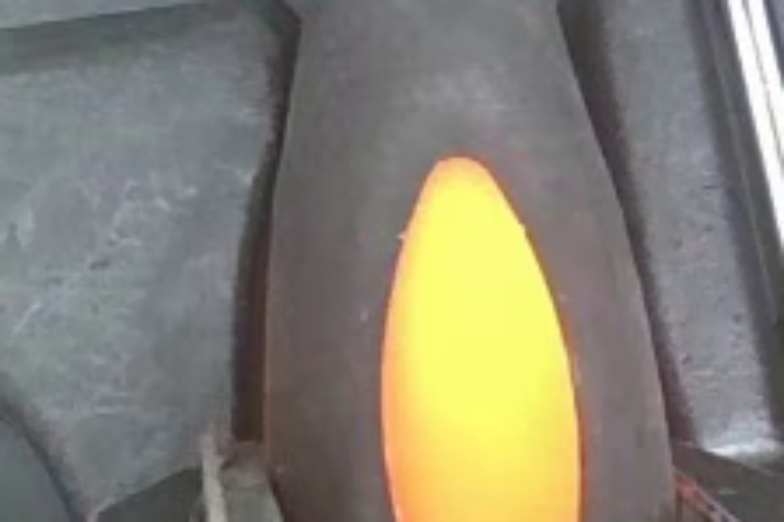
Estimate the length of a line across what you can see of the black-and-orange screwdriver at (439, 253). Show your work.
Real size ~ 2.2 cm
Opposite edges: (272, 267), (624, 238)
Size in the image = sqrt((624 - 272)**2 + (267 - 238)**2) = 353 px
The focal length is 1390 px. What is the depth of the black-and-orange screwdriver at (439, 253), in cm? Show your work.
Distance = focal length * real size / size in the image = 1390 * 2.2 / 353 = 8.7 cm
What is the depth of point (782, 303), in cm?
11.2
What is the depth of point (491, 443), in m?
0.078
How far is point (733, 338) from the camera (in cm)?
11.2
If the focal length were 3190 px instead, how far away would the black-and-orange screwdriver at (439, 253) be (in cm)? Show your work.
Distance = focal length * real size / size in the image = 3190 * 2.2 / 353 = 19.9 cm
